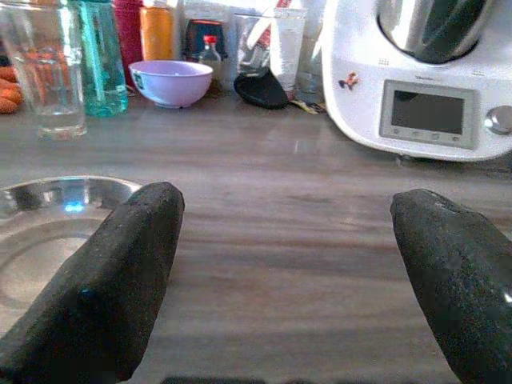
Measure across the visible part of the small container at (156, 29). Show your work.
Real span ≈ 5.7 cm
Opposite edges: (141, 30), (172, 29)
Span in pixels = sqrt((172 - 141)^2 + (30 - 29)^2) = 31 px
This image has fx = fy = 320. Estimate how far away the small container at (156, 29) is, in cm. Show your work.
Depth = focal length * real span / span in pixels = 320 * 5.7 / 31 = 58.8 cm
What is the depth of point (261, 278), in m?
0.226
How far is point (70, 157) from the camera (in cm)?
36.8
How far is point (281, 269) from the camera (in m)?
0.235
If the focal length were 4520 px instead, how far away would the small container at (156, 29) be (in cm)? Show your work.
Depth = focal length * real span / span in pixels = 4520 * 5.7 / 31 = 831.1 cm
